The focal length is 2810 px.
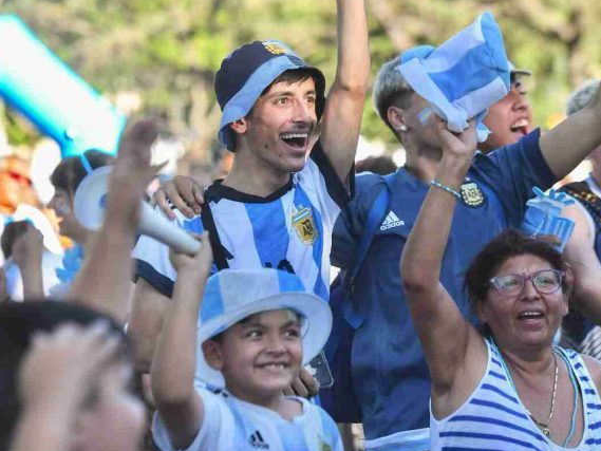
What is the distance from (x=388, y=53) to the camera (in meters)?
48.1

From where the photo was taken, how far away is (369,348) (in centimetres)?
909

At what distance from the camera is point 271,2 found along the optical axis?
5153cm

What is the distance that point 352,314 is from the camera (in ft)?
30.5

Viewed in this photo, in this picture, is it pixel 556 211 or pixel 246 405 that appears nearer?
pixel 246 405

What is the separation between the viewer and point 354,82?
29.9 feet

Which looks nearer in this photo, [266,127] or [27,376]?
[27,376]

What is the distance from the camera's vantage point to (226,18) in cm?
5192

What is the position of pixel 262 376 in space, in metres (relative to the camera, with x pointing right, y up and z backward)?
(-0.10, -0.41, -7.56)

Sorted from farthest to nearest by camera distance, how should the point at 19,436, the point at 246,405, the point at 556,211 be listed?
the point at 556,211 > the point at 246,405 > the point at 19,436

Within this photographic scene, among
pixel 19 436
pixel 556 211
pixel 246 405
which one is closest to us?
pixel 19 436

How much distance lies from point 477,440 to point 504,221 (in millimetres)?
1434

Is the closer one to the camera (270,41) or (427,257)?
(427,257)

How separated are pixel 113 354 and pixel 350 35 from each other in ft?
17.5

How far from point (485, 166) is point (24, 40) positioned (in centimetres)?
1782

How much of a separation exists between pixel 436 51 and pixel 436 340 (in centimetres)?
100

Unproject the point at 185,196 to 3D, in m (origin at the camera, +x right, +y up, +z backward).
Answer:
(-0.34, 0.08, -8.36)

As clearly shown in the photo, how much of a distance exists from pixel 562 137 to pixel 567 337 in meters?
2.15

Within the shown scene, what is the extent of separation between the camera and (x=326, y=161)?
29.6ft

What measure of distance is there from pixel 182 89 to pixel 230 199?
4781 centimetres

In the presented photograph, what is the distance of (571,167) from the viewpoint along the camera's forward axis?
29.4 ft

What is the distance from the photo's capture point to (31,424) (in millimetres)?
3638

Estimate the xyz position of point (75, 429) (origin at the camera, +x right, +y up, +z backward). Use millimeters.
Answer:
(-298, -270, -3725)
